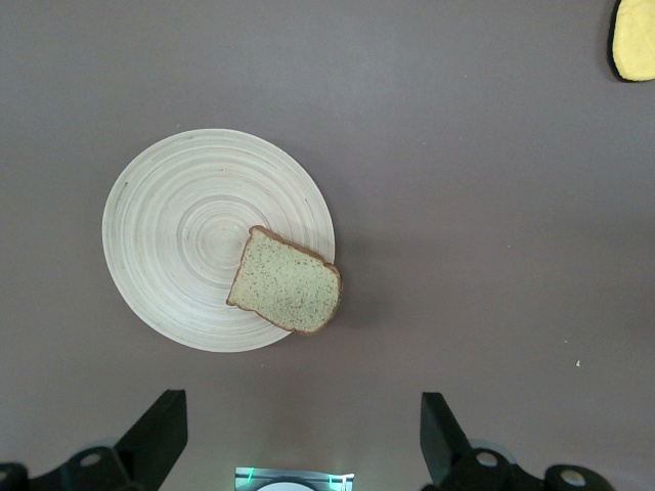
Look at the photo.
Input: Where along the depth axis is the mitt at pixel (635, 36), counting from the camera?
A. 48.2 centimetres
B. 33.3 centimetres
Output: A
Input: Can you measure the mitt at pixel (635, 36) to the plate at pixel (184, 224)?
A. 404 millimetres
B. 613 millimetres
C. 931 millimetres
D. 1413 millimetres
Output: B
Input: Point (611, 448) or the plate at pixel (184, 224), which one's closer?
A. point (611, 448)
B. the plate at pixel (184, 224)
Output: B
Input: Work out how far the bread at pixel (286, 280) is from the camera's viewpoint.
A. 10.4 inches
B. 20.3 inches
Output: B
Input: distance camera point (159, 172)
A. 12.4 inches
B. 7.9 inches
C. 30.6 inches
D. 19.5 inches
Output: D
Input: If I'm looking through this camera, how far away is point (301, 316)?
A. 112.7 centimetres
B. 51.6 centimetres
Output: B
